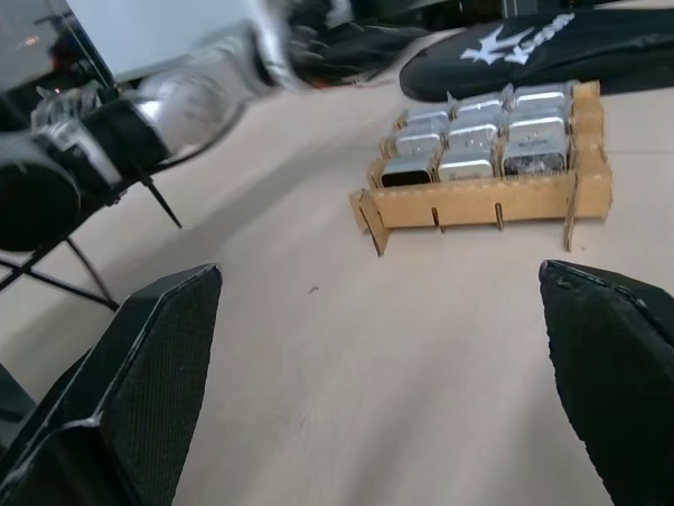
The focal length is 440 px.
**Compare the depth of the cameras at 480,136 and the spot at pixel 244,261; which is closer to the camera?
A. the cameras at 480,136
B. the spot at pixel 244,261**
A

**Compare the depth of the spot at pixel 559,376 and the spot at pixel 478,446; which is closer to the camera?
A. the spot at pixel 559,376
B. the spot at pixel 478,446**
A

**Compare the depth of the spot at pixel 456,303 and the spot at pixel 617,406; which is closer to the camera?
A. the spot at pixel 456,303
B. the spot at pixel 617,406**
B

